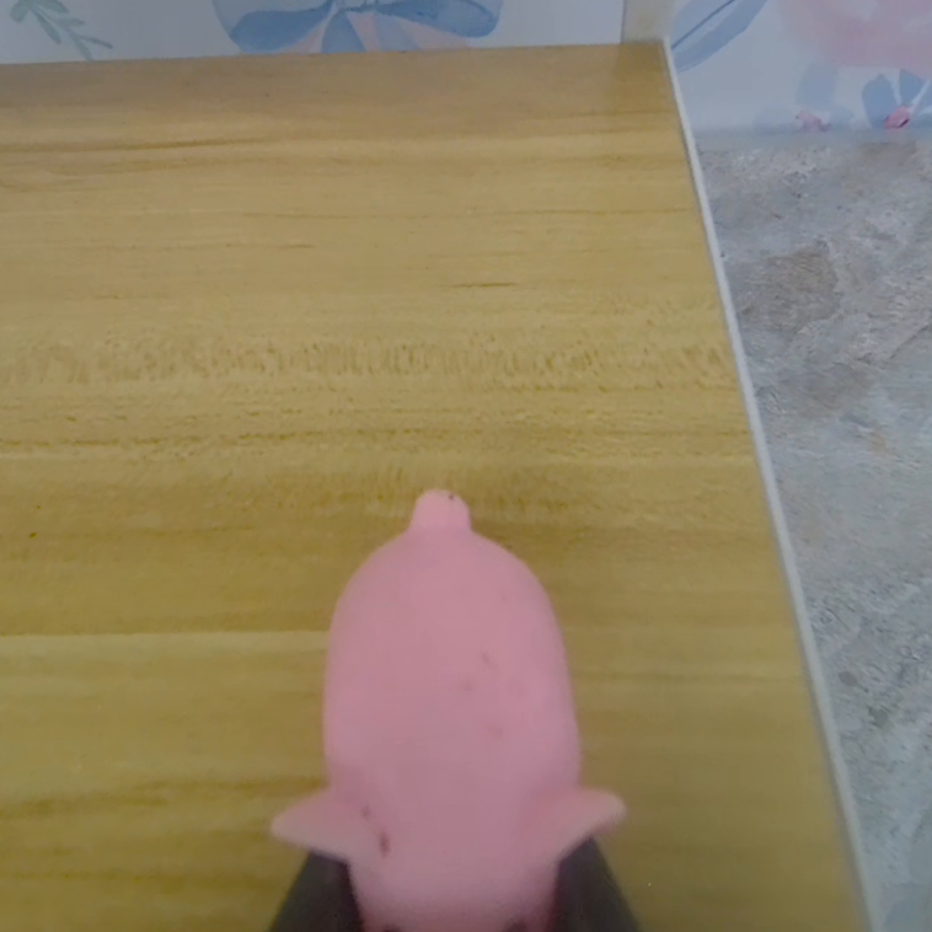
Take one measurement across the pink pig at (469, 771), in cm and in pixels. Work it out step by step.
Actual size: about 3.2 cm
Endpoints: (323, 729), (621, 815)
Apparent size = sqrt((621 - 323)^2 + (815 - 729)^2) = 310 px
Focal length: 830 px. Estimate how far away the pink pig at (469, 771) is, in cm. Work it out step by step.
Depth = focal length * actual size / apparent size = 830 * 3.2 / 310 = 8.6 cm
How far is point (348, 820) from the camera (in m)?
0.081
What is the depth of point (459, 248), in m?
0.161
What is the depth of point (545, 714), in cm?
8.7
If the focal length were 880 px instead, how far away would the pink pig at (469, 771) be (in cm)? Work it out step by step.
Depth = focal length * actual size / apparent size = 880 * 3.2 / 310 = 9.1 cm
